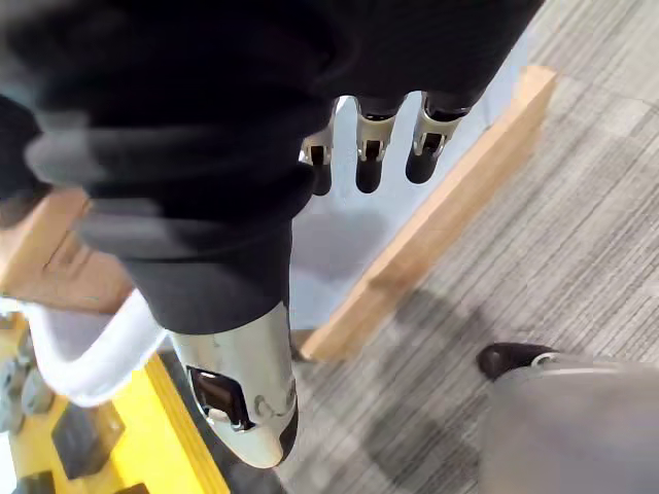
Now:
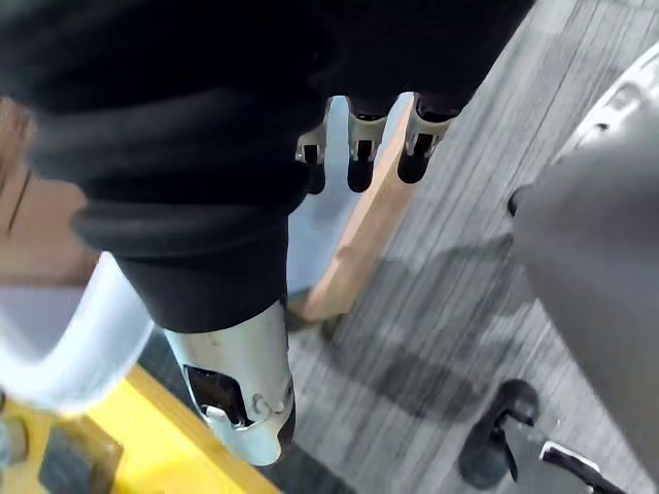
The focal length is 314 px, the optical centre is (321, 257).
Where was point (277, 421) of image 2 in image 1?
on the gripper
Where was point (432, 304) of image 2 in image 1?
[432, 375]
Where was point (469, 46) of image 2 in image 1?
on the gripper
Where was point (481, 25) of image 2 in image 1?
on the gripper
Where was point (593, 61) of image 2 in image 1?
[653, 171]
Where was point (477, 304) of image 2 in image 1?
[476, 388]
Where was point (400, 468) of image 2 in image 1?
out of view
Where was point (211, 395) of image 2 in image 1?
on the gripper
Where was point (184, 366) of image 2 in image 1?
on the gripper
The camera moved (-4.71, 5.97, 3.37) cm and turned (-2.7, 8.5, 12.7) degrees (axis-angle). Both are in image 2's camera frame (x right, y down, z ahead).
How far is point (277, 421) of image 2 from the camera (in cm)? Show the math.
In image 1: it moves with the camera, so can't triangulate
Estimated depth ≈ 7.7 cm
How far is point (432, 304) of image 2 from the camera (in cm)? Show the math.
In image 1: (432, 375)
Lens distortion: small
With the camera's turn undone = (432, 375) rotated by (2.7, -8.5, -12.7) degrees = (401, 333)
Disparity in x = 401 − 432 = -31 px
Pixels from centre = 401 − 321 = 80 px
Depth = (focal length × move right − pixels from centre × move ahead) ÷ disparity = (314 × (-4.71) − 80 × 3.37) ÷ (-31) = (-1478.94 − 269.6) ÷ (-31) = -1748.54 ÷ (-31) = 56.4 cm
